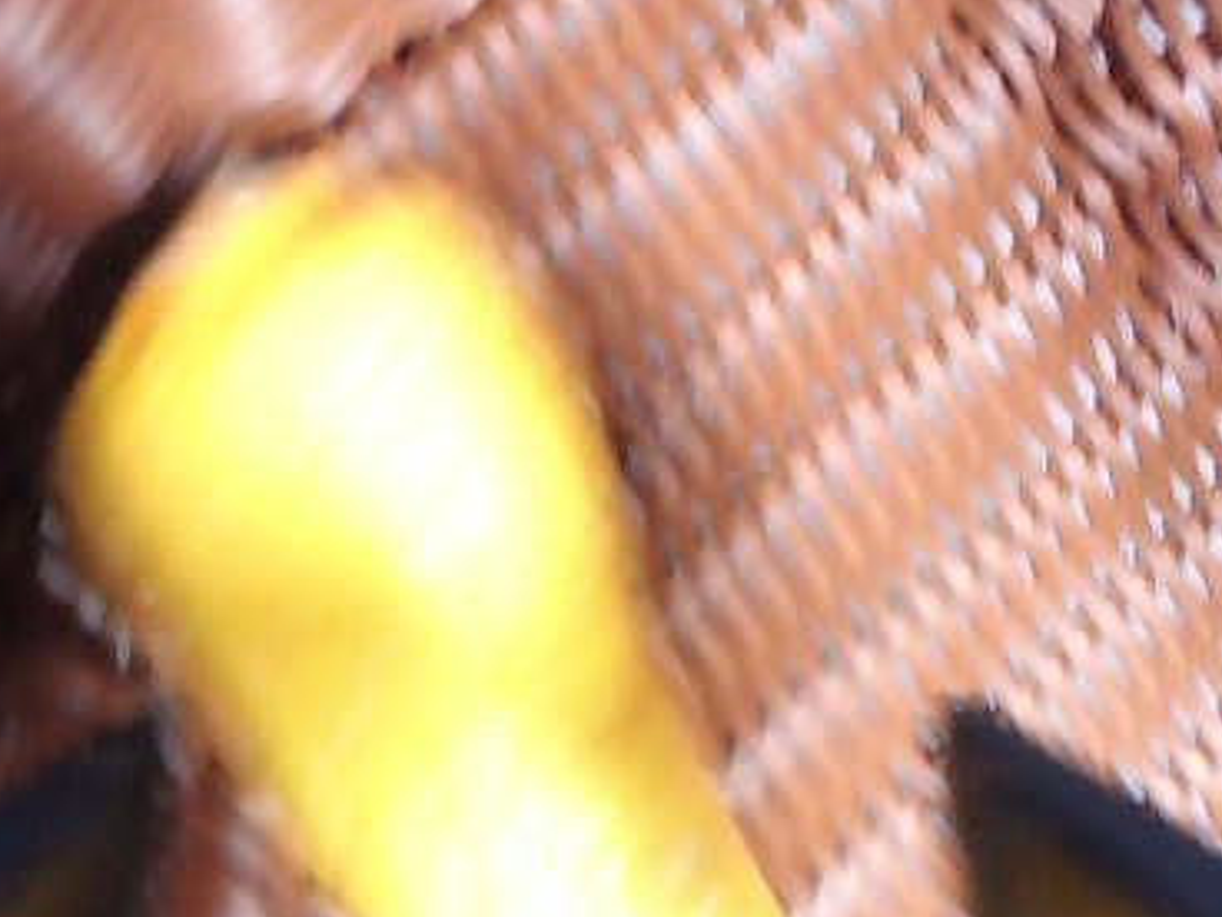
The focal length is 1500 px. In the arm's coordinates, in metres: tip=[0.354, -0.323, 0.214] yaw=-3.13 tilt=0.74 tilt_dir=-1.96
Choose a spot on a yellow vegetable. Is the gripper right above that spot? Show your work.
Yellow vegetable: at (430, 745)
Going straight down, the gripper lands at: (353, 821)
Error right in the image ≈ 0.009 m
Error up in the image ≈ 0.010 m
Image right, in the arm's axes = (cos(yaw), sin(yaw)) = (cos(-3.13), sin(-3.13)) = (-1.000, -0.012)
Image up, in the arm's axes = (-sin(yaw), cos(yaw)) = (0.012, -1.000)
Move = error right × image right + error up × image up = 0.009 × (-1.000, -0.012) + 0.010 × (0.012, -1.000) = (-0.009, -0.010) m
Target = tip + move = (0.354, -0.323) + (-0.009, -0.010) = (0.345, -0.333) m
Length of the move = √((-0.009)² + (-0.010)²) = 0.013 m
Lined up (within 0.02 m)? 0.013 < 0.02, so yes
